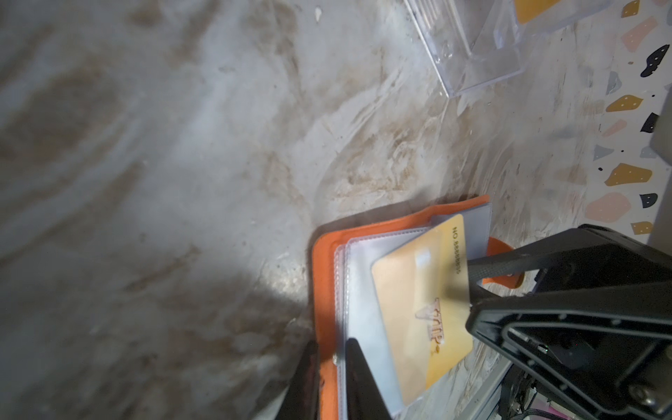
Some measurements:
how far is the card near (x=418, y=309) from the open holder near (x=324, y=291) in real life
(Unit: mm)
54

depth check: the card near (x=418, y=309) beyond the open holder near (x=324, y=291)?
Yep.

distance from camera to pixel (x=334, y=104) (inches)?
3.4

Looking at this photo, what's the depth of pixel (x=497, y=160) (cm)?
17.8

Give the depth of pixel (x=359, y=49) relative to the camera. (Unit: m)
0.088

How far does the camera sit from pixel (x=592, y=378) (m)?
0.107

